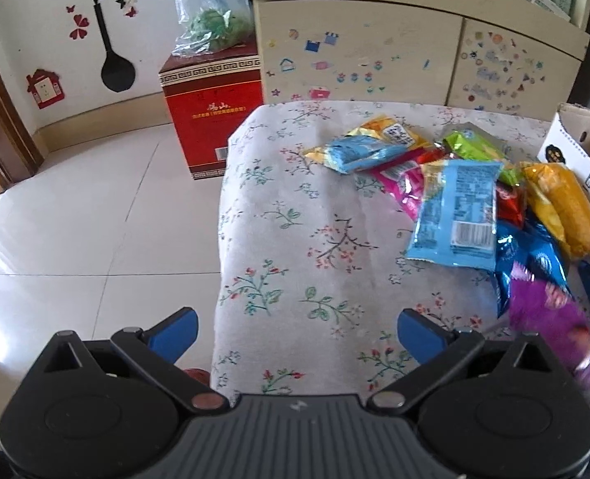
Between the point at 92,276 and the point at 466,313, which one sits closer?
the point at 466,313

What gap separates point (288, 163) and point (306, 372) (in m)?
0.21

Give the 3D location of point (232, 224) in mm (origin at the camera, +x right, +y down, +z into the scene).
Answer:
(-55, -14, 268)

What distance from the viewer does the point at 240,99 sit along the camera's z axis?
571 mm

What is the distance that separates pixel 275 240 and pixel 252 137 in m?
0.17

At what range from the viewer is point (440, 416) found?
0.05 m

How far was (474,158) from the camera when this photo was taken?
23.5 cm

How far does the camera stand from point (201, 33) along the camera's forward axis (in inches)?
19.11

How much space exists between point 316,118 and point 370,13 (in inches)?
6.18

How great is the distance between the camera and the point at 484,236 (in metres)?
0.19

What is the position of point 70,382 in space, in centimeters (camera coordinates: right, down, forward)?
(-5.3, 3.4, 5.2)

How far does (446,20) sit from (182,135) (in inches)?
22.01

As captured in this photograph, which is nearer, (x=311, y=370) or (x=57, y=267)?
(x=311, y=370)

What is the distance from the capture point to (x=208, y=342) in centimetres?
50.1

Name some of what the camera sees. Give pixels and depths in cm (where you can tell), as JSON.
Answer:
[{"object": "open cardboard box", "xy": [581, 142]}, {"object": "floral tablecloth", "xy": [302, 216], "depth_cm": 25.9}]

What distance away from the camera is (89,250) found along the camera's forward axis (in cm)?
61.8

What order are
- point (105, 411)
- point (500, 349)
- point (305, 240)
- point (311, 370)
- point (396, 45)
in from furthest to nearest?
point (396, 45) > point (305, 240) > point (311, 370) > point (500, 349) > point (105, 411)

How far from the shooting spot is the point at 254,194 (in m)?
0.28
